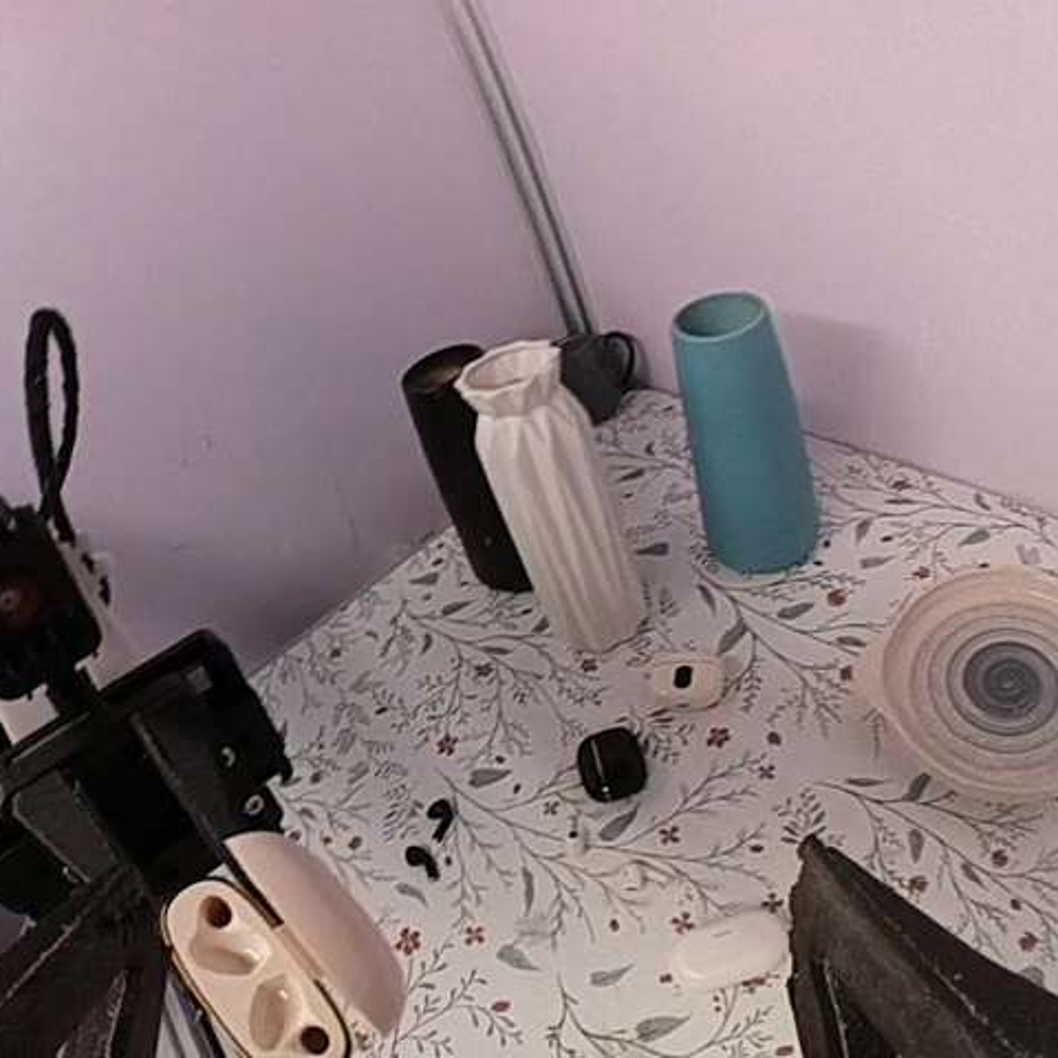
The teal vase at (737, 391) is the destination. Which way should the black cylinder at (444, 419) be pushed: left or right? right
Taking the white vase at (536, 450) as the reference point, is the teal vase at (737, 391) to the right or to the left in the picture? right
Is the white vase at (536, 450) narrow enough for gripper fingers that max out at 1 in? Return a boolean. false
